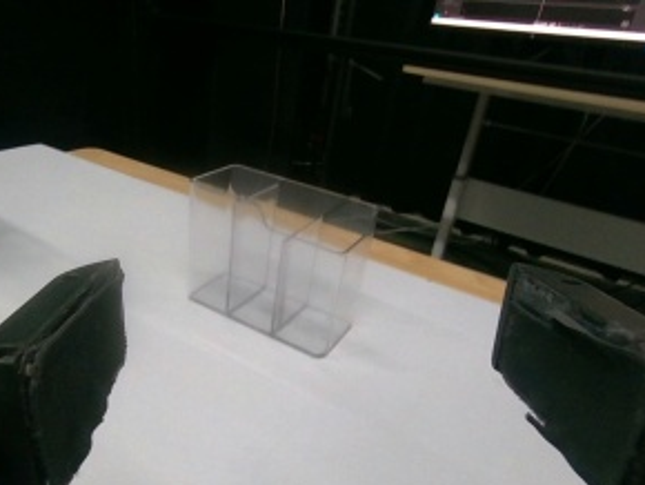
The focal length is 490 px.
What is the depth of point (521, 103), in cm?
159.8
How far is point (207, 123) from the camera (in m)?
1.444
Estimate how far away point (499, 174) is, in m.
1.718
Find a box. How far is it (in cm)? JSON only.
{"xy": [281, 256], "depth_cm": 32.4}
